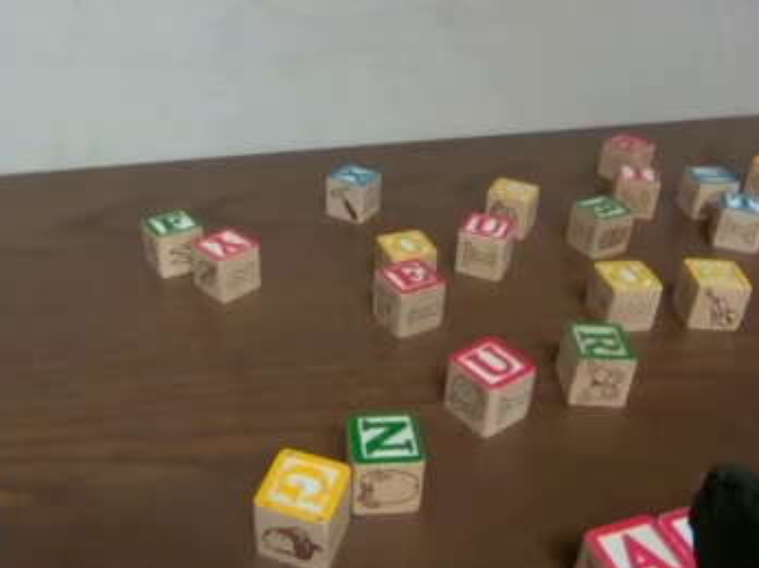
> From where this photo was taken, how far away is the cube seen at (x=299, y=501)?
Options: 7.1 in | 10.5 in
10.5 in
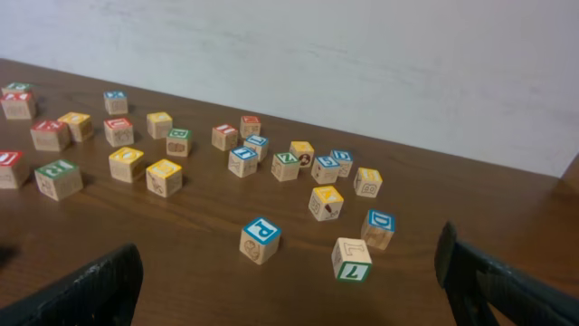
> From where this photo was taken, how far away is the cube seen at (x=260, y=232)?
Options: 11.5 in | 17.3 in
11.5 in
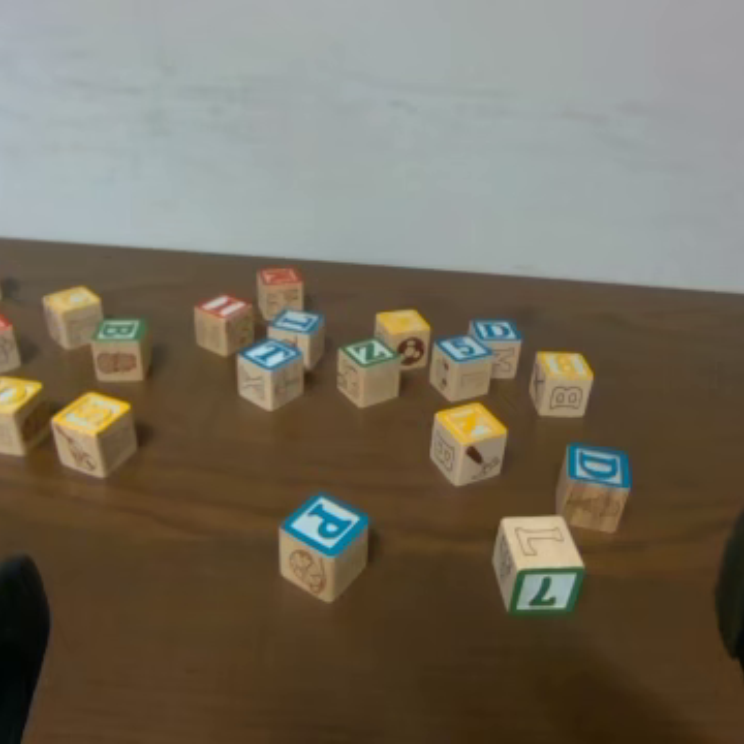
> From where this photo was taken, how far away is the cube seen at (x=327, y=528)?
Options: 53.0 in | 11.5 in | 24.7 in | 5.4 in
11.5 in
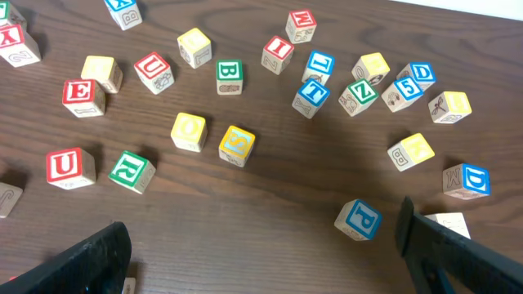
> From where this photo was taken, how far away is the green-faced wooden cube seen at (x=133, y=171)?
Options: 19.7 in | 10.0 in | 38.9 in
10.0 in
